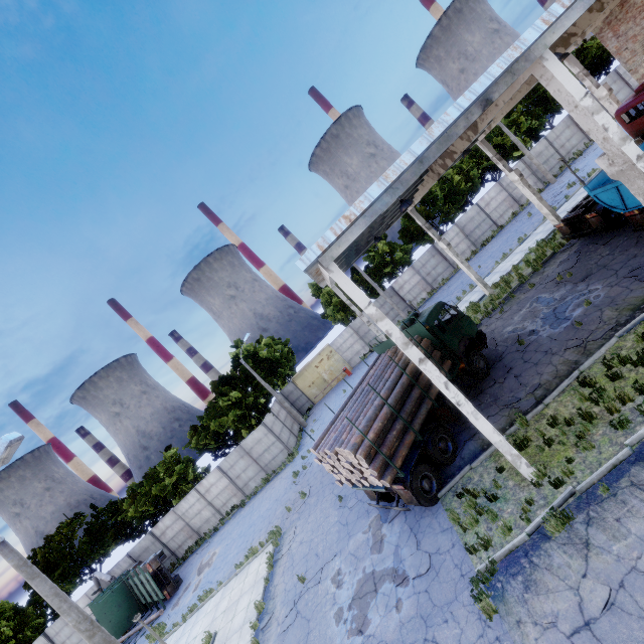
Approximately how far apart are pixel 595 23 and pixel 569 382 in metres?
20.7

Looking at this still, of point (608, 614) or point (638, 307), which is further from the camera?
point (638, 307)

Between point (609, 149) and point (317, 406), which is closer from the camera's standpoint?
point (609, 149)

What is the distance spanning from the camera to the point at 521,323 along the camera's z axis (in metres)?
15.2

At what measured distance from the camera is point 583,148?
3244 centimetres

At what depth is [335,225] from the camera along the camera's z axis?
739 centimetres

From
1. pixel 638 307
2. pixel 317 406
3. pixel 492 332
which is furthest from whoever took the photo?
pixel 317 406

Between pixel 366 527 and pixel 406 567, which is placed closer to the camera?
pixel 406 567

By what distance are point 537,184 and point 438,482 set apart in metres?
34.6

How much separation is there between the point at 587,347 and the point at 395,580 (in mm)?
9456

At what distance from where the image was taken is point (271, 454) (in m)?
27.1

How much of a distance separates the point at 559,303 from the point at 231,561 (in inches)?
887

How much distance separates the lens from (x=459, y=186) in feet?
113

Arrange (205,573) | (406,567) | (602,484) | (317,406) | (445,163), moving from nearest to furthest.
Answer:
(602,484) < (406,567) < (445,163) < (205,573) < (317,406)

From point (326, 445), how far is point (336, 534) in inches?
191

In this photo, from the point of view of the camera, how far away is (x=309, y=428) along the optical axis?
29.7 metres

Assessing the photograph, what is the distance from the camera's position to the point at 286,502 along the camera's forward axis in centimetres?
2006

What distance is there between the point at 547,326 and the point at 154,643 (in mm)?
26900

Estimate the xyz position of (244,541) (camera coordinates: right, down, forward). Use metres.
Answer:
(-4.93, 13.89, 20.34)

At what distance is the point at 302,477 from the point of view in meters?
21.3

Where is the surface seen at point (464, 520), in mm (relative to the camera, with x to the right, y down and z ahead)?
(3828, 5343, 8656)

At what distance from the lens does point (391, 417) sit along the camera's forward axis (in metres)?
10.8

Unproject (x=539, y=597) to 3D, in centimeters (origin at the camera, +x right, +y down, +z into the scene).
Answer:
(427, 539, 630)
